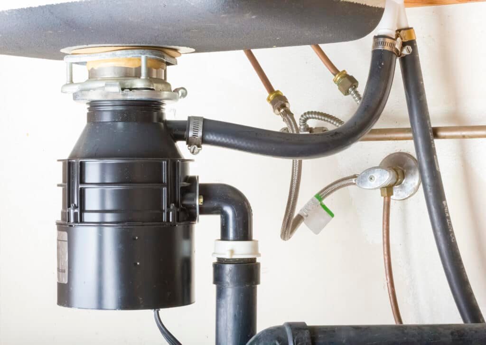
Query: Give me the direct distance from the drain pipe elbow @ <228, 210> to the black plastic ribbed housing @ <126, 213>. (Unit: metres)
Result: 0.130 meters.
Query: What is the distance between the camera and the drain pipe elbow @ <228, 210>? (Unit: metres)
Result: 1.020 meters.
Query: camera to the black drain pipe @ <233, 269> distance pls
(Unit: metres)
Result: 1.003 meters.
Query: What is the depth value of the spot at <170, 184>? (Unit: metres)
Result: 0.972 meters.
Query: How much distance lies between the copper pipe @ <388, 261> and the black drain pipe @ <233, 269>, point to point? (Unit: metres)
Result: 0.304 meters.
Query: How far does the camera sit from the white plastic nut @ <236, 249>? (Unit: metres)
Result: 1.011 meters.
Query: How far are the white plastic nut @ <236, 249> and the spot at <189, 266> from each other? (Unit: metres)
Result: 0.059 meters.
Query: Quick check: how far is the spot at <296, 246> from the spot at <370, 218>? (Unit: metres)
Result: 0.121 meters.
